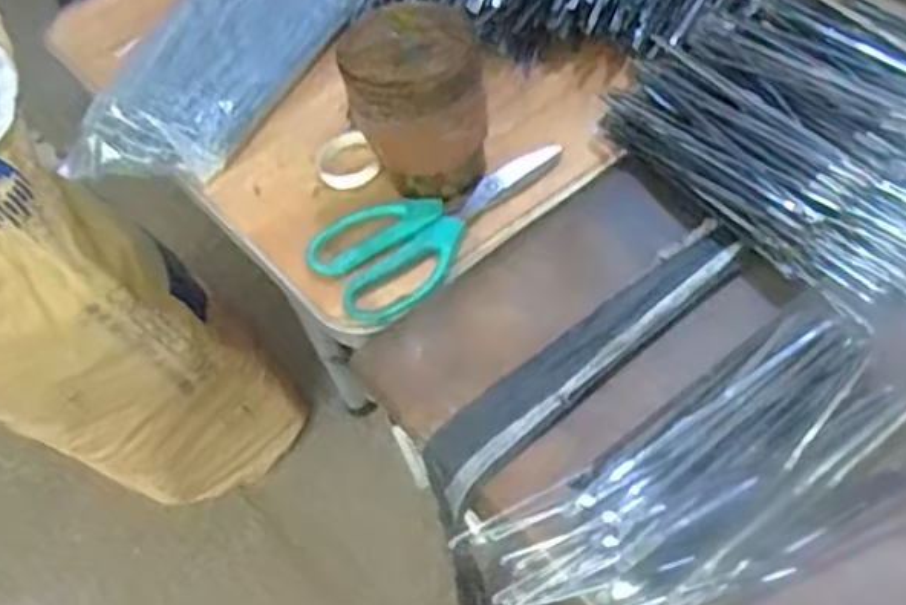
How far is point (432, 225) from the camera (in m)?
0.624
